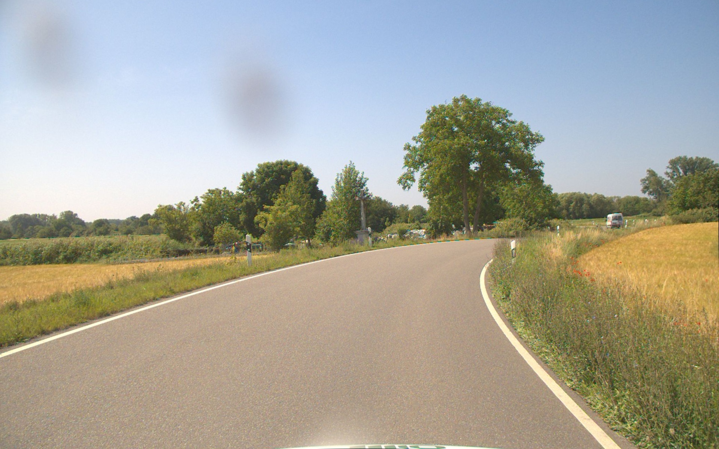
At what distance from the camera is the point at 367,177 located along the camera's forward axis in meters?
41.5

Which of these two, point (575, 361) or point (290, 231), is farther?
point (290, 231)

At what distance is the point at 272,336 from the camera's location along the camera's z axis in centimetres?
793

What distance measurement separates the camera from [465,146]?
1936 inches

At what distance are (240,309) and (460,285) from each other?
620cm

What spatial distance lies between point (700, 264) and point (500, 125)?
33339mm

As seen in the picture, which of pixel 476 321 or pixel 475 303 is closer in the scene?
pixel 476 321

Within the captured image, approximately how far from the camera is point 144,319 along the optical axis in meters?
8.99

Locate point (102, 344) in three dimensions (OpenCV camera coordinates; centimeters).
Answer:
(-312, 139, 716)

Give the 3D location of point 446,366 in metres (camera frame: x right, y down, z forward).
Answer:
(0.87, 1.47, 6.43)

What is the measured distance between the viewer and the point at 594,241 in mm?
37172

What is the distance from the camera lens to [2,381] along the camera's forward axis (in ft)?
18.1

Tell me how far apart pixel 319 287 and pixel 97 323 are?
5707 mm

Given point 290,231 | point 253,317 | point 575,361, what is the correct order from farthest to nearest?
1. point 290,231
2. point 253,317
3. point 575,361

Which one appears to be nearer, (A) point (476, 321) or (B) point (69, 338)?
(B) point (69, 338)

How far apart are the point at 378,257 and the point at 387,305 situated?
12.6m

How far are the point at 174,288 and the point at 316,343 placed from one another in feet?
18.4

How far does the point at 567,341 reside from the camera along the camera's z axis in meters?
6.67

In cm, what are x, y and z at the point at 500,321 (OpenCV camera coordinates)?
(210, 149, 941)

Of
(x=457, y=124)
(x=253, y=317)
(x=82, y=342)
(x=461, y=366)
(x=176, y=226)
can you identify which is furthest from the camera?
(x=176, y=226)

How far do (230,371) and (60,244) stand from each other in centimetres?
6603

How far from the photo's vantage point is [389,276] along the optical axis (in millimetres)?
16568

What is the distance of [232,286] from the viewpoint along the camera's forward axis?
43.7ft
